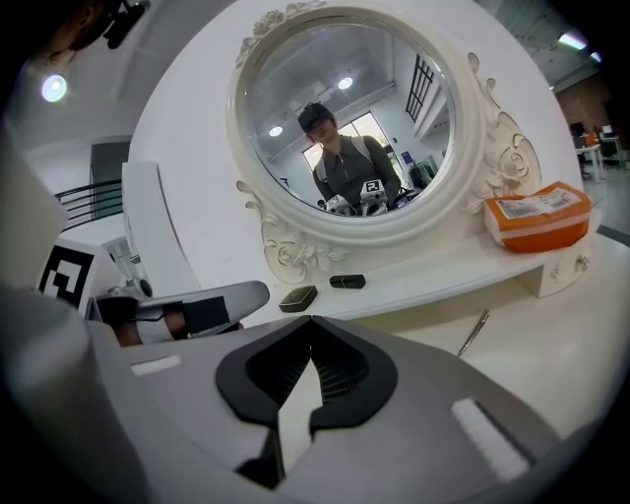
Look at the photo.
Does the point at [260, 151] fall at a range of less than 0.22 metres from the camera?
nope

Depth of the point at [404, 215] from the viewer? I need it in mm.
227 millimetres

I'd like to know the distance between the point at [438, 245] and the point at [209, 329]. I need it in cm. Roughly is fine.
34 centimetres

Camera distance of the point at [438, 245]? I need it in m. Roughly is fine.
0.23 metres

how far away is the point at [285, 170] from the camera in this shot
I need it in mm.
327 millimetres

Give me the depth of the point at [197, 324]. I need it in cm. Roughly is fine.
7 centimetres

